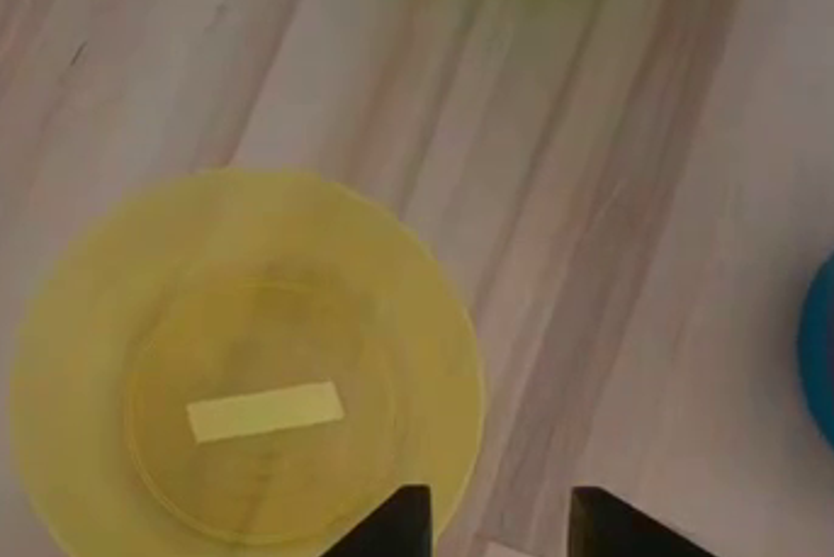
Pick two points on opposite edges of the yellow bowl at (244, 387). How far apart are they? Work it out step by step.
Actual size ≈ 11.7 cm
Edges: (22, 482), (453, 290)
Size in pixels = √((453 − 22)² + (482 − 290)²) = 472 px
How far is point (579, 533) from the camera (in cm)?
9.9
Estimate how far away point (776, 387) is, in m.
0.272
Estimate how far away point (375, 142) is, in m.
0.252
